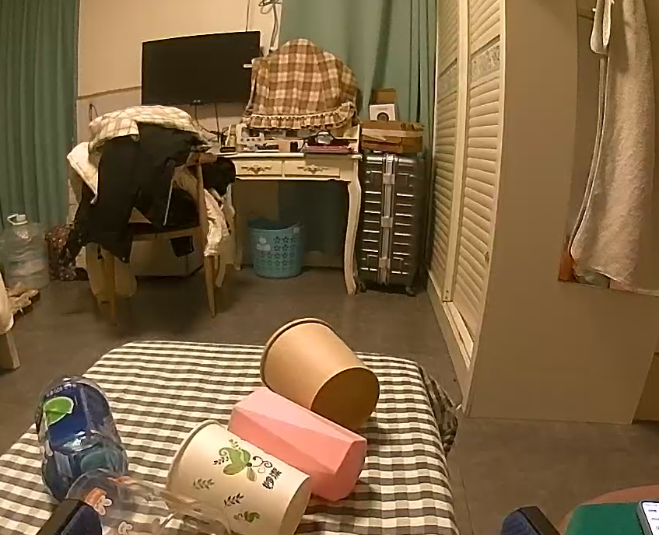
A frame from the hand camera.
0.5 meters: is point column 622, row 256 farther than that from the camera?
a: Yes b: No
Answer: a
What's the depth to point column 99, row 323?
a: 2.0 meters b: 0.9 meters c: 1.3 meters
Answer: a
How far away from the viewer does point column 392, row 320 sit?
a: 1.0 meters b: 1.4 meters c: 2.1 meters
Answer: c
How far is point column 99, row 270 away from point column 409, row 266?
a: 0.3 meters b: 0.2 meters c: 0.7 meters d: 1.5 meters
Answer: d
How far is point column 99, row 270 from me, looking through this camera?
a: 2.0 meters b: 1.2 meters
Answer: a
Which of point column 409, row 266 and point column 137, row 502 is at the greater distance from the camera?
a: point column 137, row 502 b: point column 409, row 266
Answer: b
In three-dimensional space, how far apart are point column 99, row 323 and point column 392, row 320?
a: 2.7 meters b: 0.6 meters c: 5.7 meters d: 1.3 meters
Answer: d
